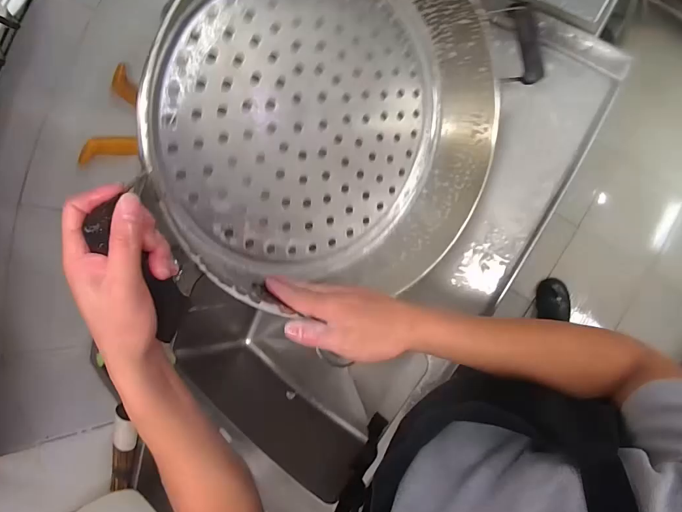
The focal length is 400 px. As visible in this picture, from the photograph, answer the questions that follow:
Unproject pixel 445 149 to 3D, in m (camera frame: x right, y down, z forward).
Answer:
(0.145, -0.151, 0.542)

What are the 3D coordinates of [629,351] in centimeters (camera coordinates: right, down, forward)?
(25.0, 8.9, 28.3)

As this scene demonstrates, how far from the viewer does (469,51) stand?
1.477 feet

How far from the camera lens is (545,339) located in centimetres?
31.8

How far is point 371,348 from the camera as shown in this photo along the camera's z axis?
34.3 cm

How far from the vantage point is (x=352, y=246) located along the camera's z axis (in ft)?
1.79

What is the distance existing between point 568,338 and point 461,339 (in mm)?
97

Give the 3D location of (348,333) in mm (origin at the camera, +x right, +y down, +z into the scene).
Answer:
(5, 67, 346)

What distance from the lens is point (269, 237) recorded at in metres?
0.48

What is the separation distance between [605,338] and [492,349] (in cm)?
10.7

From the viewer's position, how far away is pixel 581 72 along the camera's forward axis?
46.6 cm

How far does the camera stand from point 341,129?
1.592ft

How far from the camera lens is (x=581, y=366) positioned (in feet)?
0.99

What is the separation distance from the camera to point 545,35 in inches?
18.84

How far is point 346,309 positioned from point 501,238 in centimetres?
28.0

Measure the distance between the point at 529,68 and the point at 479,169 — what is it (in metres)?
0.15

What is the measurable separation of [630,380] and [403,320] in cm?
21.9
